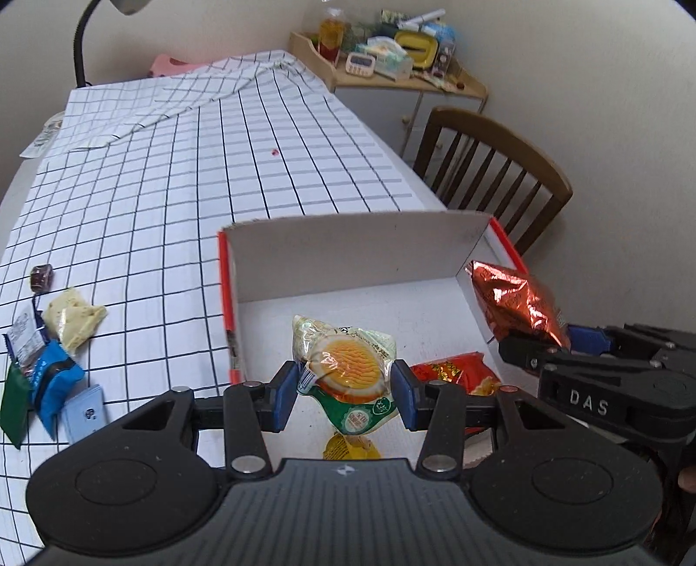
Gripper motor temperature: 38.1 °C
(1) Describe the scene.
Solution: A black gripper with blue-sided fingers holds a shiny packet above an open white box on a table with a checked cloth. Several small wrapped items lie to the left, and another gripper on the right holds a shiny red packet. A wooden chair and a cluttered cabinet stand behind.
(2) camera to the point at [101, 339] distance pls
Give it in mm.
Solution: Close to 279 mm.
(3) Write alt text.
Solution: A black gripper holds a packet with a round golden picture on it over an open white box with red edges.
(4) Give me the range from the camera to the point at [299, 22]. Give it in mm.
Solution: 777 mm, roughly.
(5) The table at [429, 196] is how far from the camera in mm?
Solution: The table at [429, 196] sits about 516 mm away.
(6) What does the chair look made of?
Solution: Brown wood
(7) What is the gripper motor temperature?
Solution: 38.1 °C
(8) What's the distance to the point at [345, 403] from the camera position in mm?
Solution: Its depth is about 137 mm.
